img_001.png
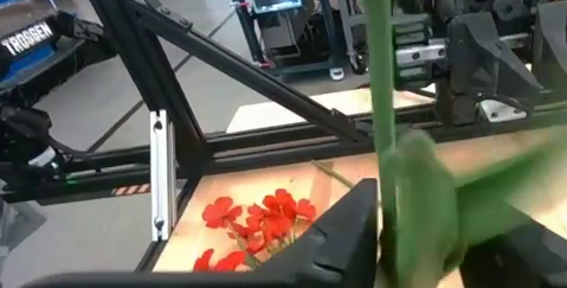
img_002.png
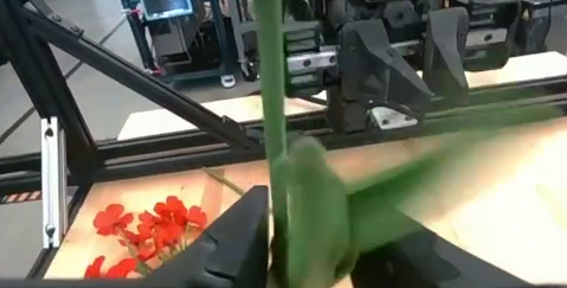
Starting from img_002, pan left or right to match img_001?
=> left
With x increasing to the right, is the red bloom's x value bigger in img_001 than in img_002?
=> yes
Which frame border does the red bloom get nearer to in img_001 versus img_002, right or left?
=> right
